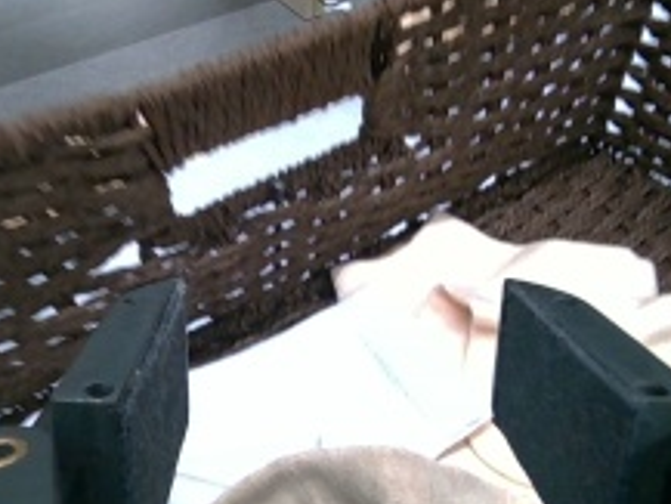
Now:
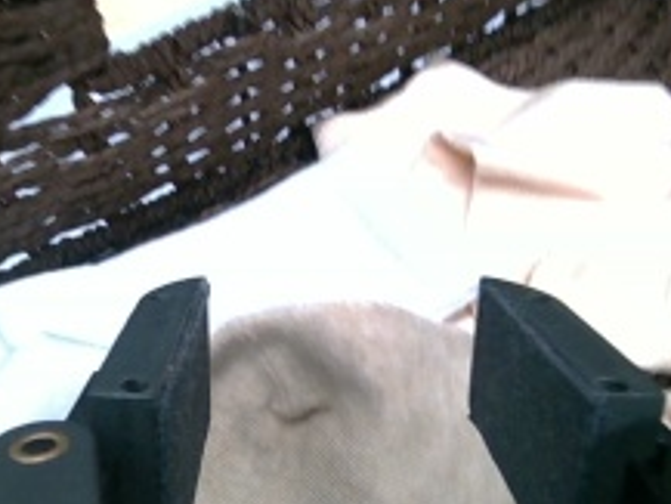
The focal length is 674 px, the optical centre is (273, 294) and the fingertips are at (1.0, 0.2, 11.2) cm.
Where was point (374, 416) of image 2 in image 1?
out of view
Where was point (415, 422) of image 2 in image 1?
out of view
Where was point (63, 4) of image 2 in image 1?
[143, 184]
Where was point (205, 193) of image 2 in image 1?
[238, 325]
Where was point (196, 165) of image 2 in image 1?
[232, 302]
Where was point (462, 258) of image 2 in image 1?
[461, 397]
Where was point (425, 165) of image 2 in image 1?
[429, 312]
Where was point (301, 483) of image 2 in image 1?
out of view
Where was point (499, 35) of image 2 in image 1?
[492, 193]
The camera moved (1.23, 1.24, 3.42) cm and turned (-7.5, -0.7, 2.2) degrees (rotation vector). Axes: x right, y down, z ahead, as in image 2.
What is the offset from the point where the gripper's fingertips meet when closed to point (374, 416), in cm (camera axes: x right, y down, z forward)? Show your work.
Match in image 1: out of view, so can't triangulate
Depth ≈ 12.6 cm
Right of the camera = (x − centre x) × depth ÷ focal length = (374 − 273) × 12.6 ÷ 674 = 1.9 cm
Down from the camera = (y − centre y) × depth ÷ focal length = (416 − 294) × 12.6 ÷ 674 = 2.3 cm
From the fingertips = (right, down, depth) − fingertips = (1.9, 2.3, 12.6) − (1.0, 0.2, 11.2) = (0.9, 2.1, 1.4) cm
Between the fingers? no
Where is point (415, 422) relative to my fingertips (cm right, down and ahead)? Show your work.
Match in image 1: out of view, so can't triangulate
Depth ≈ 11.0 cm
Right of the camera = (x − centre x) × depth ÷ focal length = (415 − 273) × 11.0 ÷ 674 = 2.3 cm
Down from the camera = (y − centre y) × depth ÷ focal length = (422 − 294) × 11.0 ÷ 674 = 2.1 cm
From the fingertips = (right, down, depth) − fingertips = (2.3, 2.1, 11.0) − (1.0, 0.2, 11.2) = (1.3, 1.9, -0.2) cm
Between the fingers? maybe
